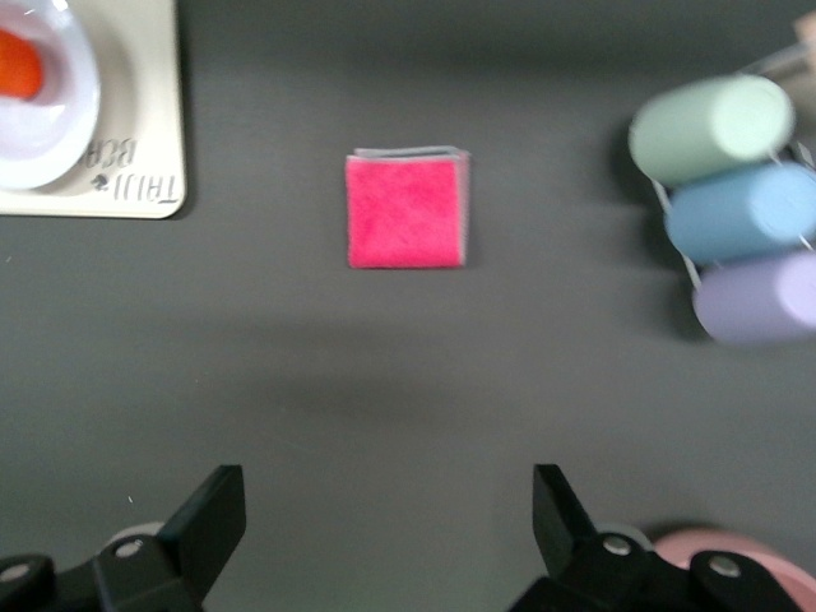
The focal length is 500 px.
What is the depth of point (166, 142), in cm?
54.0
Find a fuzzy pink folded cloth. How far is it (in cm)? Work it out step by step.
Location: (404, 211)
Edge pixels: (347, 207), (468, 207)
Apparent span = 468 - 347 = 121 px
Physical span ≈ 12.6 cm
Depth = focal length · physical span / apparent span = 500 · 12.6 / 121 = 52.1 cm
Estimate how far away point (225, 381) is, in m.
0.59
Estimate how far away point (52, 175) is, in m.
0.56
